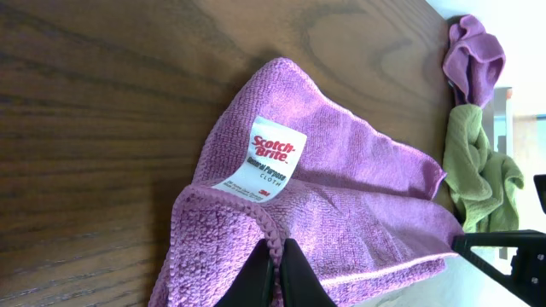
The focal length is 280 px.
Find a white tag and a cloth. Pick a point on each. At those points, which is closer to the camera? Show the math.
White tag: pixel (258, 180), depth ≈ 14.0 cm
Cloth: pixel (370, 229), depth ≈ 19.7 cm
Compare the depths: 14.0 < 19.7
Closer to the camera: white tag
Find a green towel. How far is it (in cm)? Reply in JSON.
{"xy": [469, 158], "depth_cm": 38.5}
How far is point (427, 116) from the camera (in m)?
0.37
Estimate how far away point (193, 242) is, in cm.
11.1
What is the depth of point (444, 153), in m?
0.41
